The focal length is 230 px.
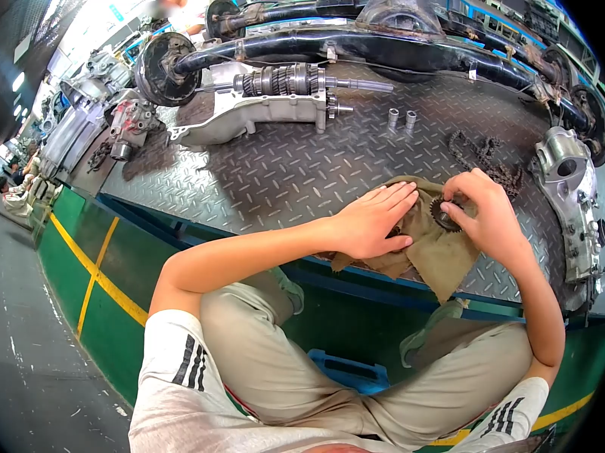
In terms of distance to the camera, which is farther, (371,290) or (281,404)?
(371,290)

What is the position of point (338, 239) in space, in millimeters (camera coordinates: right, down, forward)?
(48, 17, 300)

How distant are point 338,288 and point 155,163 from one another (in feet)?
2.303

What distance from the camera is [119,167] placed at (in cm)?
57.5

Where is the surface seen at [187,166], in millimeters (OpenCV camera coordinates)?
(-281, -150, 509)

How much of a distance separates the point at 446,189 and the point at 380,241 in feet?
0.405

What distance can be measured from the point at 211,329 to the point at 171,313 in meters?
0.070

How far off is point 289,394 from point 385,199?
1.311 feet

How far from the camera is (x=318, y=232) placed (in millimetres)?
301

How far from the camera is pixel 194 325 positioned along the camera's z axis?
0.890 feet

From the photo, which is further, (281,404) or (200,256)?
(281,404)

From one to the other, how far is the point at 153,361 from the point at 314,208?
1.119 feet

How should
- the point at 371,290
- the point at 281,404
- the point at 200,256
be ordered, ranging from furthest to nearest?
the point at 371,290, the point at 281,404, the point at 200,256

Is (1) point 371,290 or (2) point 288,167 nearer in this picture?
(2) point 288,167

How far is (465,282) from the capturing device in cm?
29.9

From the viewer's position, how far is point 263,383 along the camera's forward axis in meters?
0.339

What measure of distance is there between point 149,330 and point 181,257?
127 mm

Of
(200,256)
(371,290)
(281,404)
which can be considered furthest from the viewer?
(371,290)

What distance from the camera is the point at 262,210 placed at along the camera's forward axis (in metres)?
0.412

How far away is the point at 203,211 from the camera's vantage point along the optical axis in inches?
17.19

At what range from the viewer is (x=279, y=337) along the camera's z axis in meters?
0.382

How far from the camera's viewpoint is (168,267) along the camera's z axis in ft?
1.046

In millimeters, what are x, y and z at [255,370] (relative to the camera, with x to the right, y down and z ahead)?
(-75, 246, 333)
